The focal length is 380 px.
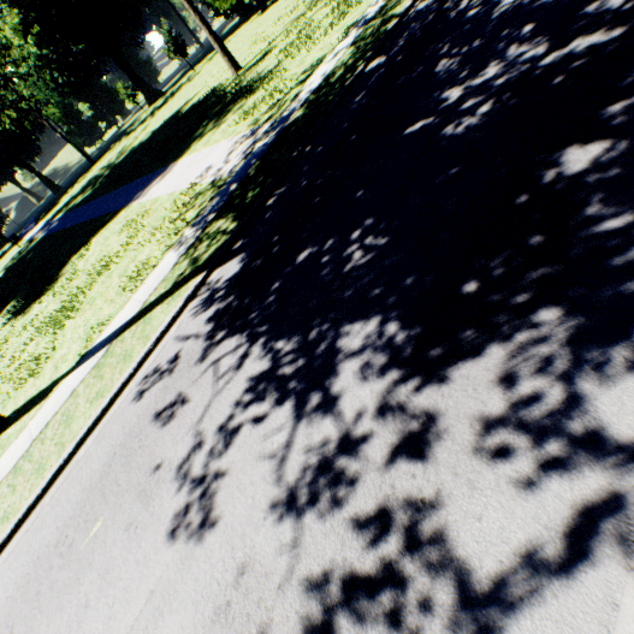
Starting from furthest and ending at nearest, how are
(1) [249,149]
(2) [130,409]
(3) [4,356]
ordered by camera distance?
(3) [4,356] → (1) [249,149] → (2) [130,409]

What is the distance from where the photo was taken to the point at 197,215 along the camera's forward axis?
40.5ft

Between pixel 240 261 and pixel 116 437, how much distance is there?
13.9 feet

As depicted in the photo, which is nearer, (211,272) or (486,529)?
(486,529)

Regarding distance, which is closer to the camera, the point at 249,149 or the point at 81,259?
the point at 249,149

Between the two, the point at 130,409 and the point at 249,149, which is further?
the point at 249,149

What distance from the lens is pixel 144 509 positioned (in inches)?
218

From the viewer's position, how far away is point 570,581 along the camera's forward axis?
2.46 m

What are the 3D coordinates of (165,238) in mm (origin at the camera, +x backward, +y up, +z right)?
(-13359, 2627, -5085)

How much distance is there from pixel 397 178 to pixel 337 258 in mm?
1869

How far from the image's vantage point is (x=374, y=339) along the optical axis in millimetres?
4830

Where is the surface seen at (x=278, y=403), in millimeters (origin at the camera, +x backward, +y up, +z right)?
(-5182, -1168, -504)

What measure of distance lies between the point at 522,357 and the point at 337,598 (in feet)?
8.95

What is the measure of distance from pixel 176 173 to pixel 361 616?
783 inches

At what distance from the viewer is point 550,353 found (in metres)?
3.43

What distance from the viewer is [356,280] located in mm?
5764

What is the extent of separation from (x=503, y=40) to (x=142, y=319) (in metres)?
10.0

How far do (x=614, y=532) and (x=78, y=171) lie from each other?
322 feet

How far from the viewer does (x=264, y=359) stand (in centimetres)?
597

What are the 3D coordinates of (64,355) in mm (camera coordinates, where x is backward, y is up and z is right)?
(-12153, -1190, -7667)

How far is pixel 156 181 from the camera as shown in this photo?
21057mm

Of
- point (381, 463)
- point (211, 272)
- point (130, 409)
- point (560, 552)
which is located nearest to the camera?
point (560, 552)

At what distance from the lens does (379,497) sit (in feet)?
11.8
